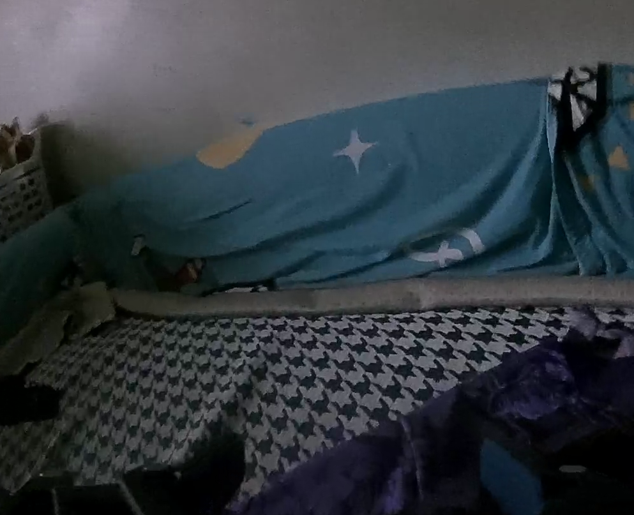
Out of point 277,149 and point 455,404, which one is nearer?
point 455,404

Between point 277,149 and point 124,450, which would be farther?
point 277,149

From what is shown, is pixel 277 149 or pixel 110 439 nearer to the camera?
pixel 110 439

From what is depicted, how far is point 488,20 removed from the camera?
0.396m

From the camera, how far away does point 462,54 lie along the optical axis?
42.3 centimetres

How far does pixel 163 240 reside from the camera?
59.2 cm

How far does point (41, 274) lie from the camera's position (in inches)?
24.71

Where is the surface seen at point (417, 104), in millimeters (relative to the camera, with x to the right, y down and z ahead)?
(87, -139, 409)

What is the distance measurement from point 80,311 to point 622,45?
0.715m

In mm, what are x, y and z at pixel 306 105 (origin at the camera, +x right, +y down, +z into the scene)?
(-14, -174, 531)

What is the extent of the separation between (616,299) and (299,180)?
1.007 ft

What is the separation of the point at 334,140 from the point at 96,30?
47.5 centimetres

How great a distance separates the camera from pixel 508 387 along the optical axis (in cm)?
24.9

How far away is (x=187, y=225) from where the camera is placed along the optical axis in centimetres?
56.6

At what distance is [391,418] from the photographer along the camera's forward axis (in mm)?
290

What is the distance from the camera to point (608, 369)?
23.1cm

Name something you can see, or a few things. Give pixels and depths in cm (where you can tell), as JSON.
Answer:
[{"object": "dark purple patterned garment", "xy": [580, 431]}, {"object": "black-and-white houndstooth bed cover", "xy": [242, 386], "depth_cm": 36.8}]

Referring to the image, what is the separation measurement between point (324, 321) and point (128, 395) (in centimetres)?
20.3
